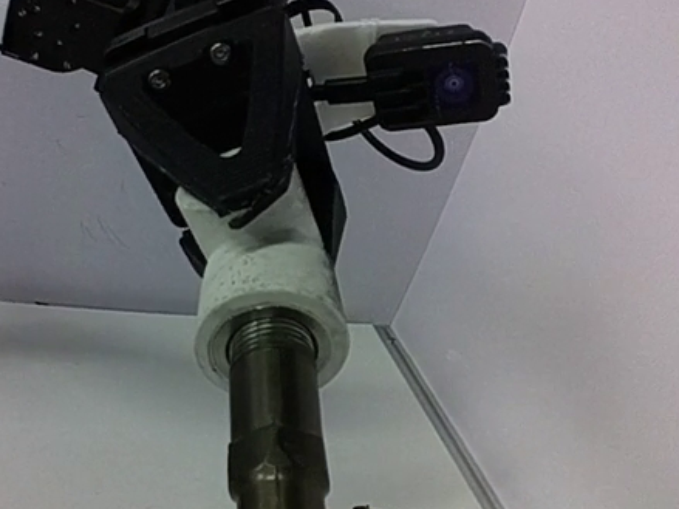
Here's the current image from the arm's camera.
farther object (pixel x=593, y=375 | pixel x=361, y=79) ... Pixel x=593, y=375.
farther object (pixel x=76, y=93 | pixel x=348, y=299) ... Pixel x=348, y=299.
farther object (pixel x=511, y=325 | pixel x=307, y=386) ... Pixel x=511, y=325.
